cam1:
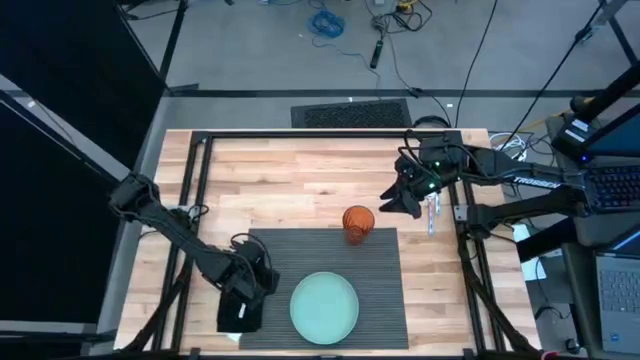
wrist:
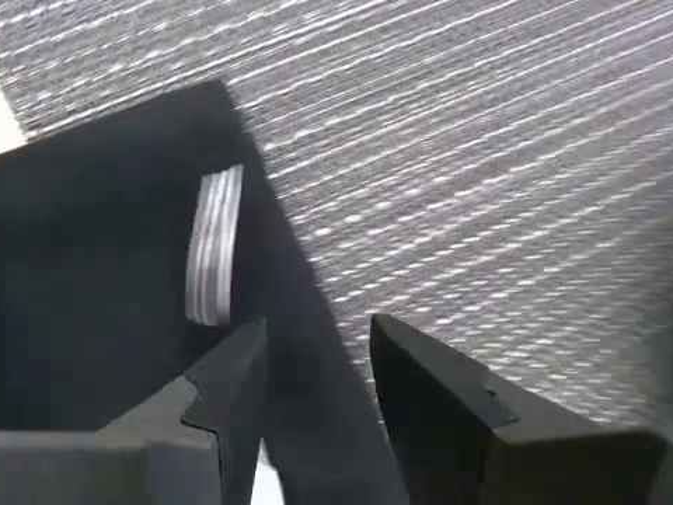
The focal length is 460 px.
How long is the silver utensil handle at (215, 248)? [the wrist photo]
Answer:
0.043 m.
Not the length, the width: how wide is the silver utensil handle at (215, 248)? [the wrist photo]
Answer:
0.012 m.
